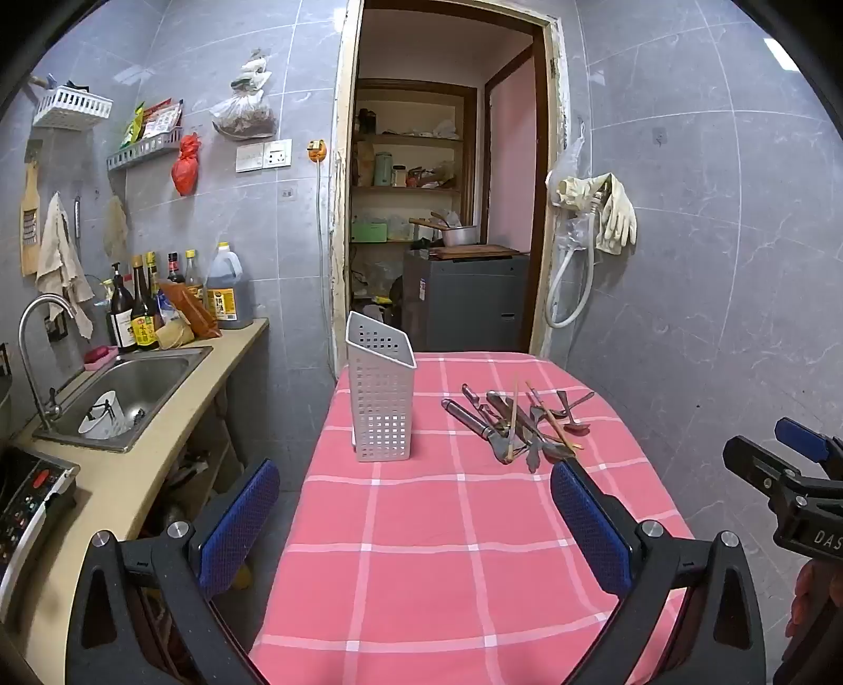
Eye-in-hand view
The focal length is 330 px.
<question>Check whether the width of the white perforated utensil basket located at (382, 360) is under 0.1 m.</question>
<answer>Yes</answer>
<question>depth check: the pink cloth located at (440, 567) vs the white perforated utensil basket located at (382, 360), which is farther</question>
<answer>white perforated utensil basket</answer>
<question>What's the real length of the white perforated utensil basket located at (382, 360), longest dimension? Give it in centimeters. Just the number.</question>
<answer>18.8</answer>
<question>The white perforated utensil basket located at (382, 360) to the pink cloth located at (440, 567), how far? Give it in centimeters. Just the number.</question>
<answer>21.9</answer>
